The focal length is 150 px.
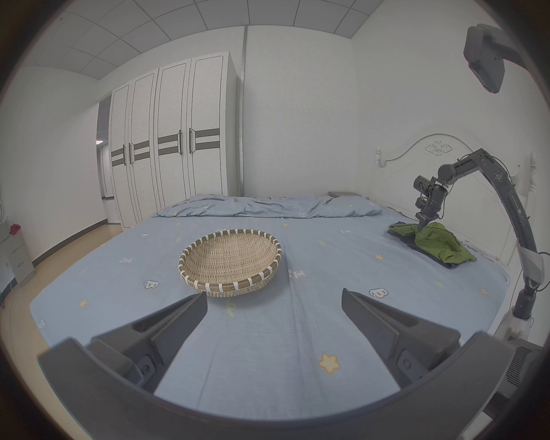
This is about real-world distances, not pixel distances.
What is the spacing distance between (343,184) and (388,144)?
0.844m

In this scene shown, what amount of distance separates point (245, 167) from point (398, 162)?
65.13 inches

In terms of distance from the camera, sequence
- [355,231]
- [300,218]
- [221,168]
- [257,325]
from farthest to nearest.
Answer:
1. [221,168]
2. [300,218]
3. [355,231]
4. [257,325]

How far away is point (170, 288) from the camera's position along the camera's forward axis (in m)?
0.317

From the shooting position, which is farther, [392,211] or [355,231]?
[392,211]

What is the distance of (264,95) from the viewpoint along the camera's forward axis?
1.499 m

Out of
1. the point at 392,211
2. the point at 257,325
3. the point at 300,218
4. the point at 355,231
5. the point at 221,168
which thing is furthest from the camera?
the point at 221,168

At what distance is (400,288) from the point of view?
315 mm

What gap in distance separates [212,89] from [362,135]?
5.806 feet

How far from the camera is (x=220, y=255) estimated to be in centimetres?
46.9

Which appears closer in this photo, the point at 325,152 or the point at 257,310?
the point at 257,310

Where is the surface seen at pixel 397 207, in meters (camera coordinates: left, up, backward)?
(-1.082, 0.114, -1.089)

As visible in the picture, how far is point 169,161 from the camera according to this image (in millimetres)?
1219

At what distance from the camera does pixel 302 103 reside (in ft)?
5.091

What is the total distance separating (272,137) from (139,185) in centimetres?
165.6

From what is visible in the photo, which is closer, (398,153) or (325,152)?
(398,153)

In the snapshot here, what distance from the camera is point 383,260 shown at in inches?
17.62

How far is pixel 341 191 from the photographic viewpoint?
6.387 ft

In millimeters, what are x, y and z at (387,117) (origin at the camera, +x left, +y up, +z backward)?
(-1109, 1013, -1059)

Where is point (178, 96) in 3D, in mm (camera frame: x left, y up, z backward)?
(933, 1198, -1008)

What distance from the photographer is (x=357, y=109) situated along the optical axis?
1.563 meters

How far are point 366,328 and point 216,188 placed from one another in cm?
148.4

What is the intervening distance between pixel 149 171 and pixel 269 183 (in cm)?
140.4
